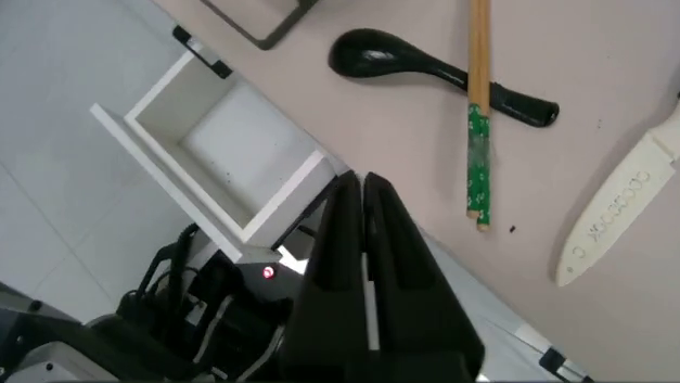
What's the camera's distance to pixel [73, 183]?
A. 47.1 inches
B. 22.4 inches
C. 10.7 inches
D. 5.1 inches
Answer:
A. 47.1 inches
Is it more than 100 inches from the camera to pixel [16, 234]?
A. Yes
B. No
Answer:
B. No
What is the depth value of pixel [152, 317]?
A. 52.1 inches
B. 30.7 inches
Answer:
B. 30.7 inches
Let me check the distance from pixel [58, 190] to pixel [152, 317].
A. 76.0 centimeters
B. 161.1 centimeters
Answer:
A. 76.0 centimeters
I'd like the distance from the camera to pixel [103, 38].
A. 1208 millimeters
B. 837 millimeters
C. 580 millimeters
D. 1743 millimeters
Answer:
A. 1208 millimeters
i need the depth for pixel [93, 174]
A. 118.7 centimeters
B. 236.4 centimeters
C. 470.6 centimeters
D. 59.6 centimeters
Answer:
A. 118.7 centimeters
